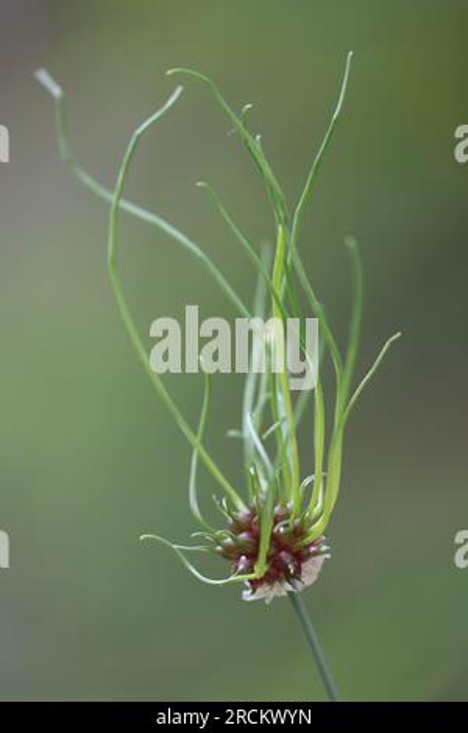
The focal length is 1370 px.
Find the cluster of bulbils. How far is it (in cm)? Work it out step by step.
Location: (281, 552)
Edges: (223, 534), (319, 571)
Size in the image = √((319 - 223)² + (571 - 534)²) = 103 px
Physical size ≈ 1.9 cm
Distance from the camera = focal length × physical size / size in the image = 1370 × 1.9 / 103 = 25.3 cm
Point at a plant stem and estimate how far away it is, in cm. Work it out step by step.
Location: (314, 646)
Edges: (294, 593), (336, 701)
Size in the image = √((336 - 294)² + (701 - 593)²) = 116 px
Physical size ≈ 2.0 cm
Distance from the camera = focal length × physical size / size in the image = 1370 × 2.0 / 116 = 23.6 cm
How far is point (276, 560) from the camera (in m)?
0.247
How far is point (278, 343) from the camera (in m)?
0.245
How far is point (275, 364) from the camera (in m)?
0.251
